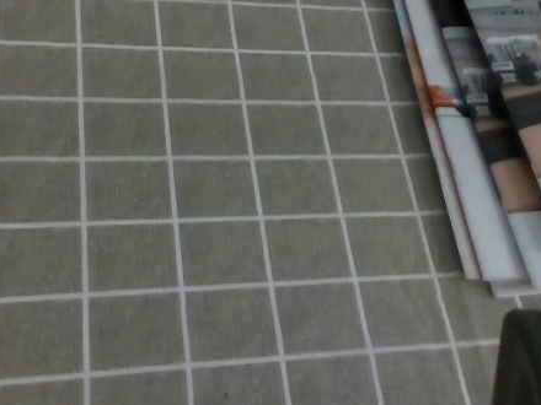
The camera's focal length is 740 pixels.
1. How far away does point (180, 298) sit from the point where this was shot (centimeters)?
About 40.5 centimeters from the camera.
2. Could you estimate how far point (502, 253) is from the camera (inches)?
17.8 inches from the camera.
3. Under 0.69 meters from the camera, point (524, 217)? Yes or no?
yes
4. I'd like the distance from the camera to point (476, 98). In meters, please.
Close to 0.497 meters.
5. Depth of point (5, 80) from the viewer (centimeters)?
44.9 centimeters, roughly.
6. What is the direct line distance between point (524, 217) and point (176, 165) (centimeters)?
21.7 centimeters
